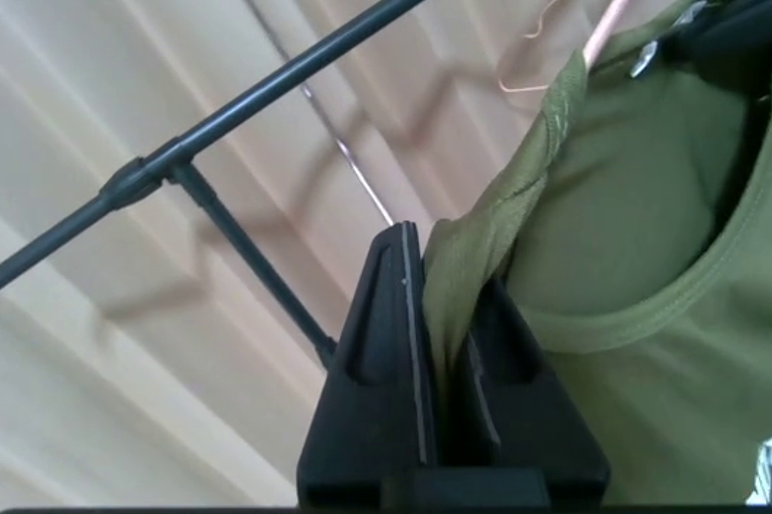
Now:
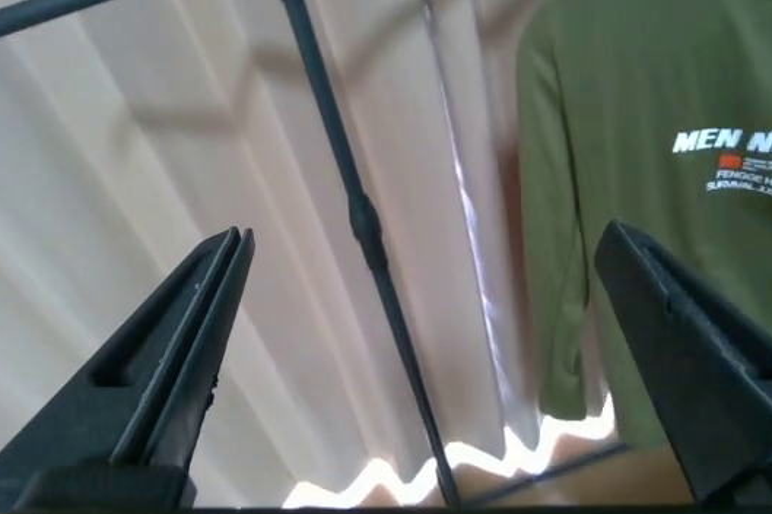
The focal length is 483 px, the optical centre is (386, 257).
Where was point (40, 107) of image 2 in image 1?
[25, 328]
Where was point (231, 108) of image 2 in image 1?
[197, 276]
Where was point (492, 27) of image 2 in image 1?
[411, 140]
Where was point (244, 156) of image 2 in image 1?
[219, 314]
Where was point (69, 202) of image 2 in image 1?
[70, 400]
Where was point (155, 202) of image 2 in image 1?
[147, 379]
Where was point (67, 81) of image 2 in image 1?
[44, 300]
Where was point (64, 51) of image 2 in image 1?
[35, 278]
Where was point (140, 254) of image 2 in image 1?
[147, 427]
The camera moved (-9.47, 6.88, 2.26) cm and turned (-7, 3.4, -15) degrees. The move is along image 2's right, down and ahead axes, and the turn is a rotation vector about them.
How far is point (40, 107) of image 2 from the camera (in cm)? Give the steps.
Same point in image 1: (25, 328)
Lens distortion: small
Corrected for the turn = (25, 328) rotated by (7, -3.4, 15) degrees = (-21, 167)
Disparity in x = -21 − 40 = -61 px
Pixels from centre = -21 − 386 = -407 px
Depth = (focal length × move right − pixels from centre × move ahead) / disparity = (483 × (-9.47) − (-407) × 2.26) / (-61) = (-4574.01 − (-919.82)) / (-61) = -3654.19 / (-61) = 59.9 cm
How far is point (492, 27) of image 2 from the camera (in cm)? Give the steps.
Same point in image 1: (411, 140)
Lens distortion: small
Corrected for the turn = (411, 140) rotated by (7, -3.4, 15) degrees = (421, 84)
Disparity in x = 421 − 492 = -71 px
Pixels from centre = 421 − 386 = 35 px
Depth = (focal length × move right − pixels from centre × move ahead) / disparity = (483 × (-9.47) − 35 × 2.26) / (-71) = (-4574.01 − 79.1) / (-71) = -4653.11 / (-71) = 65.5 cm
